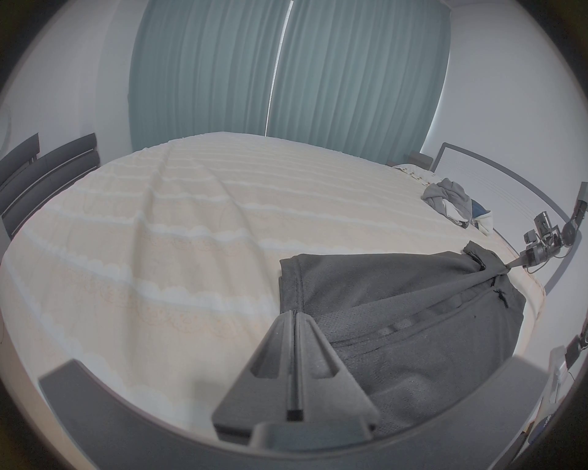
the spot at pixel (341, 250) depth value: 187 mm
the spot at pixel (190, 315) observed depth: 95 mm
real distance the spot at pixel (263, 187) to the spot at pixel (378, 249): 217 mm
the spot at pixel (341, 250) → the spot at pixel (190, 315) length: 166 mm
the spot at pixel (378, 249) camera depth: 205 mm
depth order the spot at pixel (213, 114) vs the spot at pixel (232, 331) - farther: the spot at pixel (213, 114)
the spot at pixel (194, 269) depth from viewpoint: 126 mm
